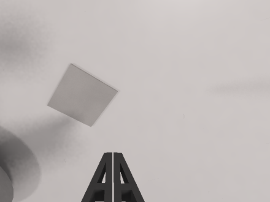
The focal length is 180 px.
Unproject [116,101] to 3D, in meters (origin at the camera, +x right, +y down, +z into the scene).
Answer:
(-0.021, 0.000, 0.182)

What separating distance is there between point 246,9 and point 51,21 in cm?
15.9

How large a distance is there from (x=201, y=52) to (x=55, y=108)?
0.494 feet

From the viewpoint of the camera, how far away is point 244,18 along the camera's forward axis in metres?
0.161

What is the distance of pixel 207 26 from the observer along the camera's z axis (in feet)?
0.523

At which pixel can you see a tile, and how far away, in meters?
(81, 96), 0.170 meters

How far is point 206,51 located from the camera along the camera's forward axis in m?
0.170

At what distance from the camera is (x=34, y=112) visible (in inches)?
6.82

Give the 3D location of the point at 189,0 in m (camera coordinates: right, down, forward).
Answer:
(0.042, -0.080, 0.147)

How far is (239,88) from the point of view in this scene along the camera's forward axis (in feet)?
0.641

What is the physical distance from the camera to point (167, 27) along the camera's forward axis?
154 millimetres

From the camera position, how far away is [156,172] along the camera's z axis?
24.7cm

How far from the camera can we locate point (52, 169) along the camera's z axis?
0.218 m
